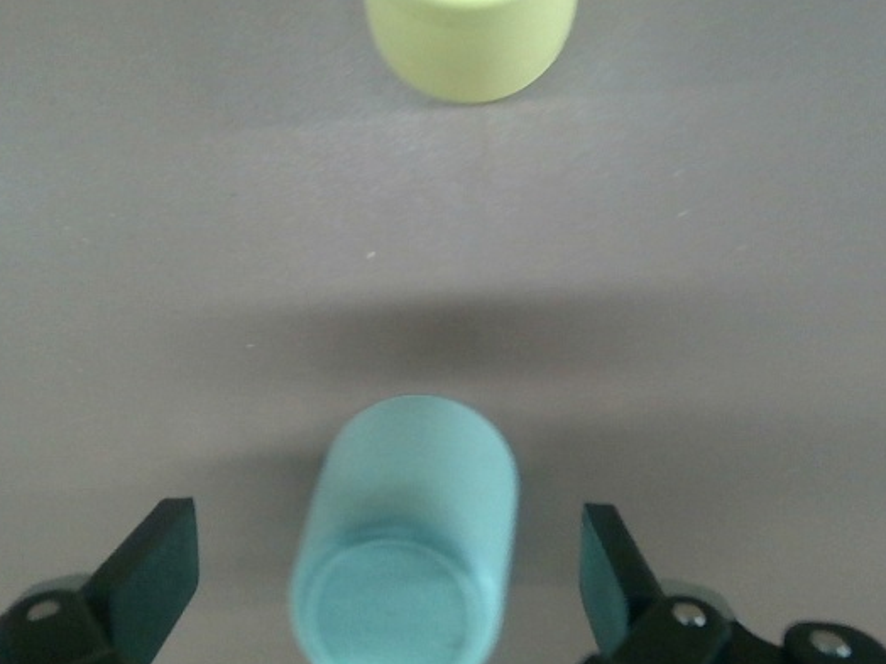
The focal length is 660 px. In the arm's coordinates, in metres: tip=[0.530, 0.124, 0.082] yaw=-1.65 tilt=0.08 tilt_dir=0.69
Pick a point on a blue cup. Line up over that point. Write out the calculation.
Blue cup: at (403, 565)
Spot straight below the gripper: (400, 501)
Offset right in the image ≈ 0.002 m
Offset up in the image ≈ -0.013 m
Image right, in the arm's axes = (cos(yaw), sin(yaw)) = (cos(-1.65), sin(-1.65)) = (-0.079, -0.997)
Image up, in the arm's axes = (-sin(yaw), cos(yaw)) = (0.997, -0.079)
Move = offset right × image right + offset up × image up = 0.002 × (-0.079, -0.997) + (-0.013) × (0.997, -0.079) = (-0.013, -0.001) m
Goal = tip + move = (0.530, 0.124) + (-0.013, -0.001) = (0.517, 0.123) m
Distance to move = √((-0.013)² + (-0.001)²) = 0.013 m
Already lined up (within 0.02 m)? 0.013 < 0.02, so yes
